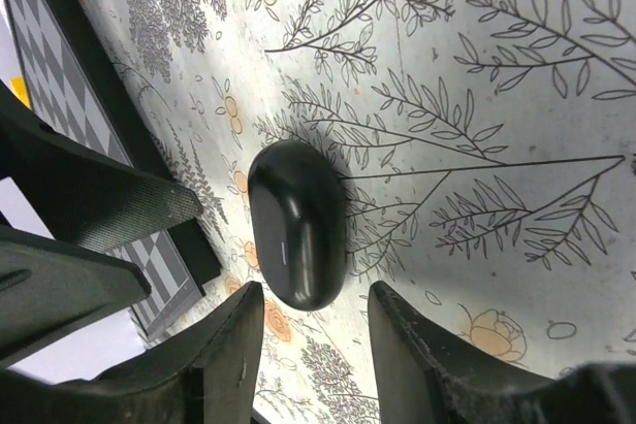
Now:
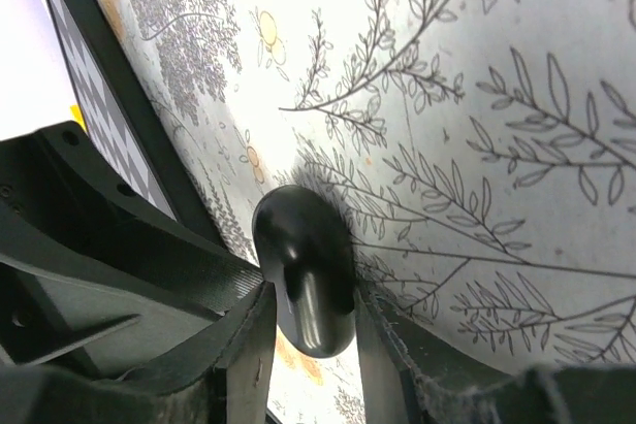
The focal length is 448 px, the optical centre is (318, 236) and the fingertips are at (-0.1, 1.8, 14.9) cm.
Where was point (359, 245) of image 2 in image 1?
[342, 179]
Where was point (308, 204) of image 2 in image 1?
[303, 153]
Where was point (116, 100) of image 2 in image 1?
[77, 60]
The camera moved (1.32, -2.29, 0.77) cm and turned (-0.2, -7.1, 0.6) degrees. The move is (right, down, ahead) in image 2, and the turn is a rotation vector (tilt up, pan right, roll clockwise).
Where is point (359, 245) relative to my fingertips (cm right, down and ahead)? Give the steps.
Same point in image 1: (342, 179)
Lens distortion: small
With the camera's turn undone = (342, 179) rotated by (0.2, 7.1, -0.6) degrees = (398, 176)
Disparity in y = 176 - 245 = -69 px
Pixels from centre = 176 - 236 = -60 px
Depth = (focal length × move down - pixels from centre × move ahead) / disparity = (448 × (-2.29) - (-60) × 0.77) / (-69) = (-1025.92 - (-46.2)) / (-69) = -979.72 / (-69) = 14.2 cm
Right of the camera = (x - centre x) × depth / focal length = (359 - 318) × 14.2 / 448 = 1.3 cm
Down from the camera = (y - centre y) × depth / focal length = (245 - 236) × 14.2 / 448 = 0.3 cm
Offset = (right, down, depth) - fingertips = (1.3, 0.3, 14.2) - (-0.1, 1.8, 14.9) = (1.4, -1.5, -0.7) cm
Between the fingers? maybe
